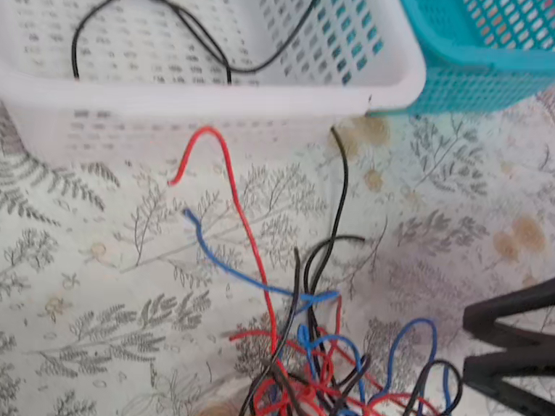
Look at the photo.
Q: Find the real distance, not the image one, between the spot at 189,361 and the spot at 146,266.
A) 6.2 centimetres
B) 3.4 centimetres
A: A
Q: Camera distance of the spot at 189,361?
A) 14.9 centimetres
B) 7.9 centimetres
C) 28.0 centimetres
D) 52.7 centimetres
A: C
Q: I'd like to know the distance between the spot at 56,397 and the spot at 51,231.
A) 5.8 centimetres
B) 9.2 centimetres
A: B
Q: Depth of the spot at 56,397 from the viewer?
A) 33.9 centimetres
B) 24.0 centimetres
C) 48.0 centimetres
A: B
